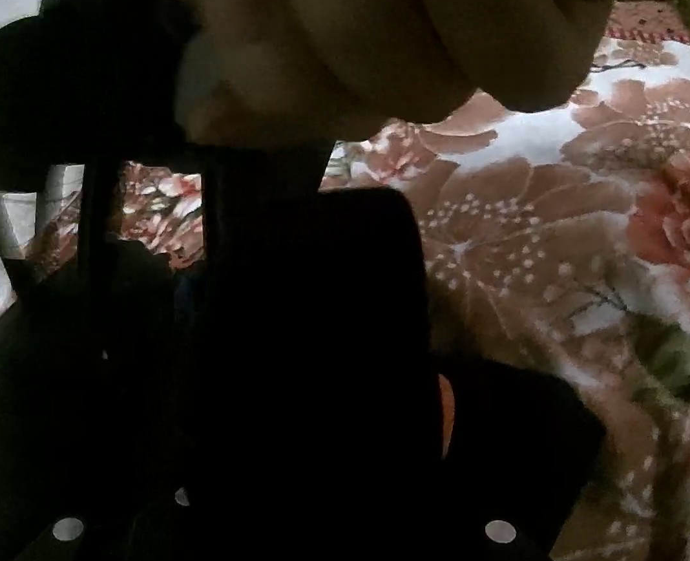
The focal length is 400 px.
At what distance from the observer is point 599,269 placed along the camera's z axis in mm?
174

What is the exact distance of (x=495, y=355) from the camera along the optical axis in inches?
6.72

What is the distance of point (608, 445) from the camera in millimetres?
119

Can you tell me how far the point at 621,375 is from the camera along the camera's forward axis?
135 mm

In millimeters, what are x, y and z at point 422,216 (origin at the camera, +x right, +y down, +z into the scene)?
(54, -44, 268)

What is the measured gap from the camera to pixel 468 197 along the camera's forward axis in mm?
261

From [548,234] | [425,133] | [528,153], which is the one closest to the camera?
[548,234]

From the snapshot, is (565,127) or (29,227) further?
(29,227)

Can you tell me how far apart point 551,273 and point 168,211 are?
18.42 inches

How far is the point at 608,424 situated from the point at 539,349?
0.048 metres

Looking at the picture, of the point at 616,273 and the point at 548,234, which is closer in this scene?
the point at 616,273

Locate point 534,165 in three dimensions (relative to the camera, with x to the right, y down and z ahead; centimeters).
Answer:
(13.7, -8.4, 25.2)

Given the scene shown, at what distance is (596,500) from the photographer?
10.7 cm

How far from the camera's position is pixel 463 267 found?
217mm

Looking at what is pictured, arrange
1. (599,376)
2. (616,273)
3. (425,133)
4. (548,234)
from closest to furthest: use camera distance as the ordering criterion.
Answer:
(599,376) < (616,273) < (548,234) < (425,133)

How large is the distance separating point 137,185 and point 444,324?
1.773 ft

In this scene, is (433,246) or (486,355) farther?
(433,246)

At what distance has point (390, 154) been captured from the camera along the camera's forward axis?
1.141ft

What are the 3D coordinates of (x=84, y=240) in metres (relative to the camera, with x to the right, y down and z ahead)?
(-0.084, -0.016, 0.109)

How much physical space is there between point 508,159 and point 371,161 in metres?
0.128

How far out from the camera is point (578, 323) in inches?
6.35

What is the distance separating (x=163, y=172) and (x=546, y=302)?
55.1 centimetres

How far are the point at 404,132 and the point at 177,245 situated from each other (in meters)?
0.273
